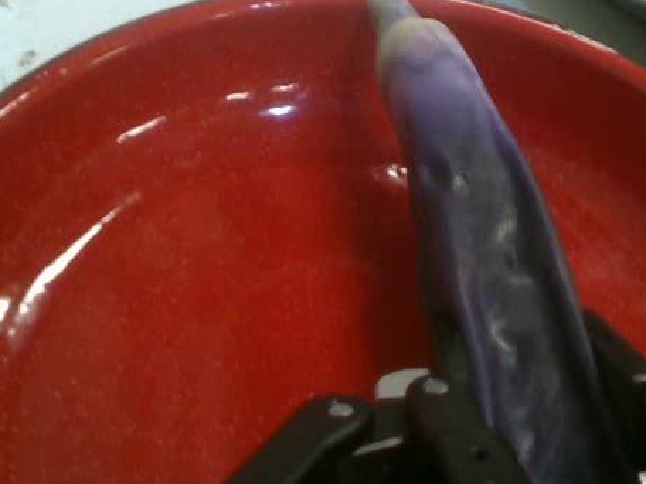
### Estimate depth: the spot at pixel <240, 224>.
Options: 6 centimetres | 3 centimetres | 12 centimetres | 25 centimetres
25 centimetres

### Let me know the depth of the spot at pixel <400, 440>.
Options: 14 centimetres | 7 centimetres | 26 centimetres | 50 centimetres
14 centimetres

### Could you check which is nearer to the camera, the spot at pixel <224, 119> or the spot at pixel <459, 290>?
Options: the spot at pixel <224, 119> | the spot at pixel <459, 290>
the spot at pixel <459, 290>

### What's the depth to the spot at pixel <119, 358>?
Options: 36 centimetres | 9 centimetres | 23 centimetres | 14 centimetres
23 centimetres

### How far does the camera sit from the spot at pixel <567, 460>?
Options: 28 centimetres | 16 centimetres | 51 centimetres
16 centimetres

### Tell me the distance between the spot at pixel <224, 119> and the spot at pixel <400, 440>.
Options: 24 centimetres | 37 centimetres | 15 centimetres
15 centimetres

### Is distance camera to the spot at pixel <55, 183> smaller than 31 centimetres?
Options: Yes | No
Yes

